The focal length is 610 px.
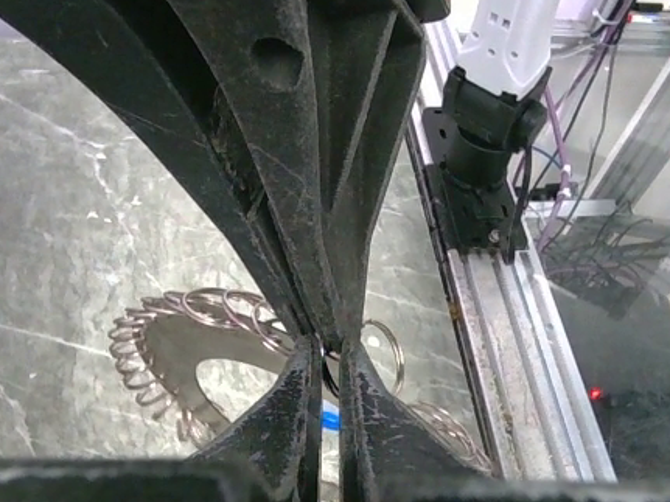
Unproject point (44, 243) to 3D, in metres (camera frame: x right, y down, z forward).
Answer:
(-0.263, -0.007, 0.551)

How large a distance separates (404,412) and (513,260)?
1.658 ft

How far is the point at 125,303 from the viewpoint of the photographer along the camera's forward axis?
51.9 cm

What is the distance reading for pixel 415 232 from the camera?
0.59 meters

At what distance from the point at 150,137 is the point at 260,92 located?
0.03 meters

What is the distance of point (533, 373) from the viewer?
51.1cm

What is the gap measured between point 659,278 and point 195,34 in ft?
2.04

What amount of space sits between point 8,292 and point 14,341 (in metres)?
0.05

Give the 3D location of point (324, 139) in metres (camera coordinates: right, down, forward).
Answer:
(-0.002, -0.023, 0.126)

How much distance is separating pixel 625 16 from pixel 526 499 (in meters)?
0.92

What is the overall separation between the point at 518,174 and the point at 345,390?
57.4 centimetres

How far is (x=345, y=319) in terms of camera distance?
143 mm

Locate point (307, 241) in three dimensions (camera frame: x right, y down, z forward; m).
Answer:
(-0.006, -0.002, 0.123)

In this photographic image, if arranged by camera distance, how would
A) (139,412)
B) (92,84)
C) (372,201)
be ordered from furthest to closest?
(139,412) → (372,201) → (92,84)

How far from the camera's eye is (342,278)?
141mm

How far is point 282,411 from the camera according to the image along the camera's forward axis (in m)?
0.10

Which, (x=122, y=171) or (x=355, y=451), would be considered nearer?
(x=355, y=451)

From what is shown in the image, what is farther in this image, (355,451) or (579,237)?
(579,237)

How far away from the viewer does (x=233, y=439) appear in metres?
0.09

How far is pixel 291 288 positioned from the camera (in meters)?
0.14

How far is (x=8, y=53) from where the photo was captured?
2.317 feet

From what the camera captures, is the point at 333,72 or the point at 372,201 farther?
the point at 372,201

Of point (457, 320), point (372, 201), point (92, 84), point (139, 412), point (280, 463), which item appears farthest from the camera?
point (457, 320)
